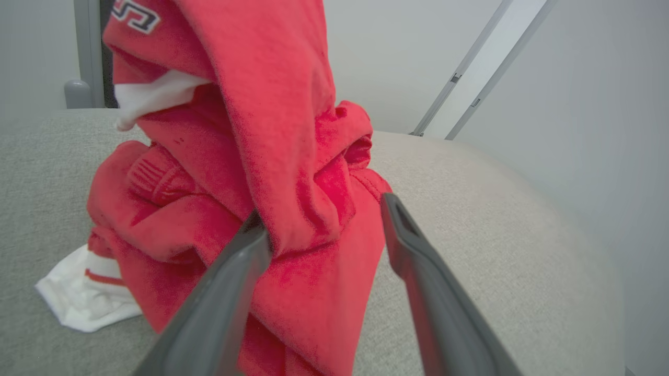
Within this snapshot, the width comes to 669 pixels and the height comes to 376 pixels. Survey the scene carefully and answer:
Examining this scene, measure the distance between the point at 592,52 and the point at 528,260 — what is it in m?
0.72

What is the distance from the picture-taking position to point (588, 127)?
666 mm

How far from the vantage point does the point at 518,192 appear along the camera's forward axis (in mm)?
561

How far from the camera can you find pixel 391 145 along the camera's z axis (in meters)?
0.46

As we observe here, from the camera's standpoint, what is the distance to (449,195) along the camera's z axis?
39.5 centimetres

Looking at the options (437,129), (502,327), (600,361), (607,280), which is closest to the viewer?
(502,327)

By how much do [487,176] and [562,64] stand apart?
50.9cm

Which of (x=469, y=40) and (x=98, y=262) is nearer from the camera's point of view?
(x=98, y=262)

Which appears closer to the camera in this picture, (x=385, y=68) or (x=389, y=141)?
(x=389, y=141)

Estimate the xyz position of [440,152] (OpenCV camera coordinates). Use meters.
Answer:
(0.229, -0.071, 0.543)

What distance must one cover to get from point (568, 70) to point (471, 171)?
531mm

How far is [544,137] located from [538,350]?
76.4 centimetres

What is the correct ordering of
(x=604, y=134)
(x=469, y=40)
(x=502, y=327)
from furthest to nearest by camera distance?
1. (x=469, y=40)
2. (x=604, y=134)
3. (x=502, y=327)

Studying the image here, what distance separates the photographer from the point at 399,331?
0.18m

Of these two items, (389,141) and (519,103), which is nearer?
(389,141)

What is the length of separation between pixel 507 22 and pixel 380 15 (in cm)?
55.1

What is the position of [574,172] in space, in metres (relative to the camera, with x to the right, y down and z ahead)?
(0.668, -0.037, 0.679)

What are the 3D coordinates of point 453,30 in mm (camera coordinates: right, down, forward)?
(417, -537, 861)

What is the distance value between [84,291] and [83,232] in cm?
5.2

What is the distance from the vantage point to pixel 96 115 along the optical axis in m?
0.26

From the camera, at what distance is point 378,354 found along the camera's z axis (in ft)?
0.53

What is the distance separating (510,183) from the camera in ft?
1.92

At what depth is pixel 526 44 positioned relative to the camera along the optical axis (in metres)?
0.79
